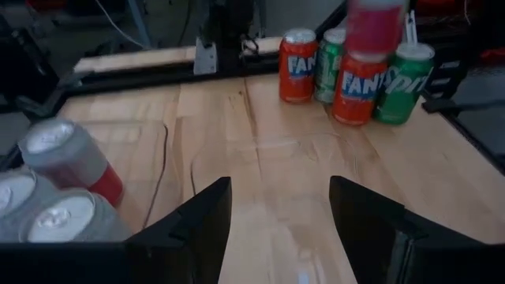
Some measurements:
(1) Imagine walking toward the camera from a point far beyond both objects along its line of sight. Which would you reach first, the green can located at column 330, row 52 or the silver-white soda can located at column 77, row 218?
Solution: the green can
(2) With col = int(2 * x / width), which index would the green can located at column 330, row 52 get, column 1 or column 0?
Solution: column 1
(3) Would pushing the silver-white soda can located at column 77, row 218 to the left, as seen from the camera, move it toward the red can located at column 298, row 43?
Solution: no
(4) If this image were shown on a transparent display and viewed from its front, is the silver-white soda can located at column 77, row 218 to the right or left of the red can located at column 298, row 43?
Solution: left
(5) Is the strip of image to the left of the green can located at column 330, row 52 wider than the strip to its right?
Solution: yes
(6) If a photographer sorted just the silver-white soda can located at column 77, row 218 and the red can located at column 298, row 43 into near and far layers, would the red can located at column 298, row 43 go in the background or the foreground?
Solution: the background
